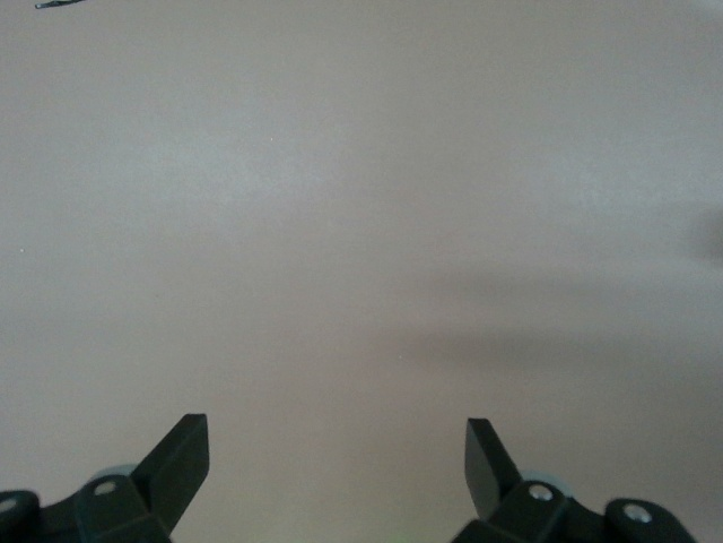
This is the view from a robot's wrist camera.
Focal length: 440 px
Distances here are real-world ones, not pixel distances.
Distance (the spot at 88,261, the spot at 8,405):
0.253 metres
Distance (the spot at 695,467, the spot at 496,422):
0.304 metres
Distance (the spot at 549,61, the spot at 698,102):
0.207 metres
depth at the spot at 695,467:
0.642 metres
the spot at 8,405 distance from viewpoint:
0.639 metres
